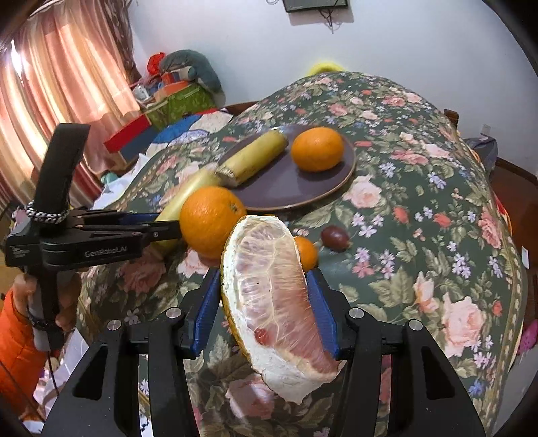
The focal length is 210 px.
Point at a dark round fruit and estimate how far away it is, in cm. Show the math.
Location: (335, 238)
Opposite edges: (330, 249), (340, 227)
Span in pixels = √((340 - 330)² + (249 - 227)²) = 24 px
True span ≈ 2.0 cm
Distance from the camera = focal length · true span / span in pixels = 210 · 2.0 / 24 = 17.5 cm
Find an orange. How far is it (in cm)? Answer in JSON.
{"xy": [212, 211], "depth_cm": 16.4}
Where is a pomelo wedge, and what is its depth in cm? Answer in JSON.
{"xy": [268, 310], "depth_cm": 9.4}
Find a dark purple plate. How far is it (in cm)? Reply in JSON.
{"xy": [281, 187], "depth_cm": 24.6}
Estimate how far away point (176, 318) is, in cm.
7.1
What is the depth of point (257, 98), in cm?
145.6
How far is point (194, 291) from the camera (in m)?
0.09
